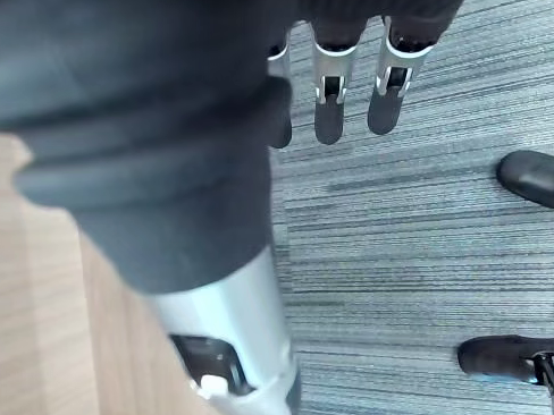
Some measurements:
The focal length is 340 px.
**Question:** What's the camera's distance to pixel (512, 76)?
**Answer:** Its depth is about 50.6 cm.

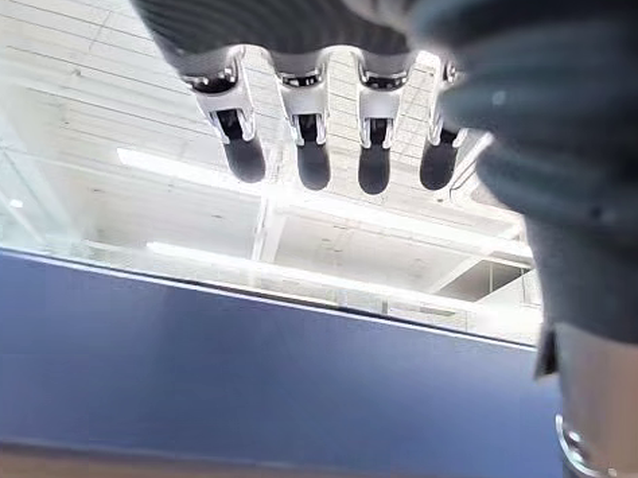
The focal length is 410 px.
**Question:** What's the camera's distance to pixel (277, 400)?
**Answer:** Its depth is about 10.3 cm.

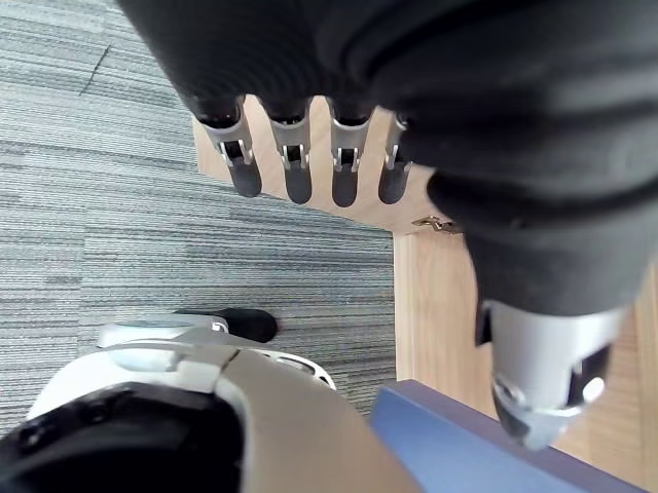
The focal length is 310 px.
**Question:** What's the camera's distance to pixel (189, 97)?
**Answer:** Its depth is about 8.4 cm.

